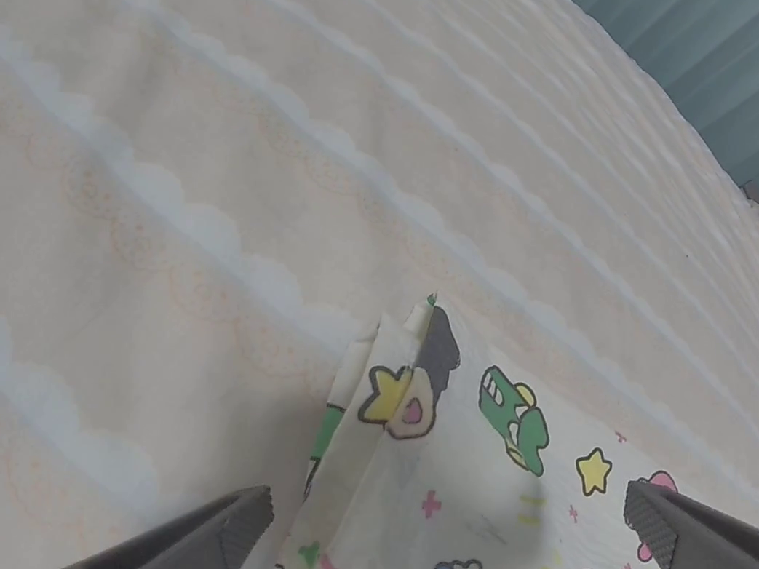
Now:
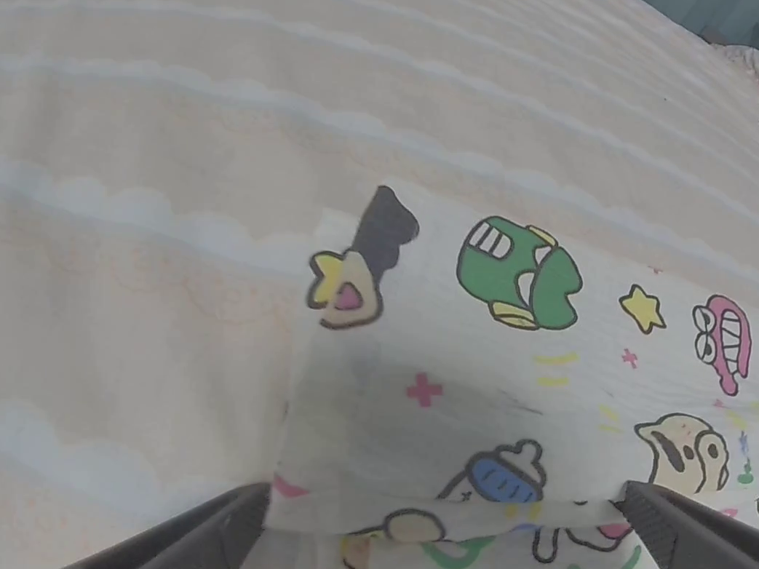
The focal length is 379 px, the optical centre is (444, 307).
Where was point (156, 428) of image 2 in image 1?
[175, 444]
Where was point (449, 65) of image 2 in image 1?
[515, 176]
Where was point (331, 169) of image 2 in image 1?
[386, 255]
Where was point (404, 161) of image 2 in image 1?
[448, 265]
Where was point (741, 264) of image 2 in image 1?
[694, 435]
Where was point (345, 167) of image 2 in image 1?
[398, 256]
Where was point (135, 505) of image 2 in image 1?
[139, 502]
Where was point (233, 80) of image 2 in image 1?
[328, 124]
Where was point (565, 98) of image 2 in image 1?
[601, 238]
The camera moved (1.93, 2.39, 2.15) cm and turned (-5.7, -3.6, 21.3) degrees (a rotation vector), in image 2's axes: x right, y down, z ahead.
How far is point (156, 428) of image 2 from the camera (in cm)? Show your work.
Match in image 1: (175, 444)
Lens distortion: too large to triangulate
Depth ~ 8.0 cm
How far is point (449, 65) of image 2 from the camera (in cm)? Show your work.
Match in image 1: (515, 176)
Lens distortion: too large to triangulate
Depth ~ 20.8 cm
